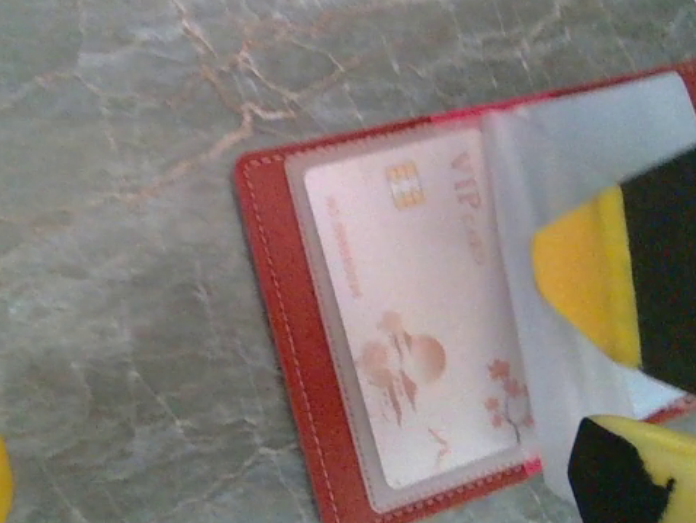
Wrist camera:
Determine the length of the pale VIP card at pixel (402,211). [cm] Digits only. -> 9.1
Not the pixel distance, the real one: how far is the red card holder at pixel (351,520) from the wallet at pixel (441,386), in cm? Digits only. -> 4.3
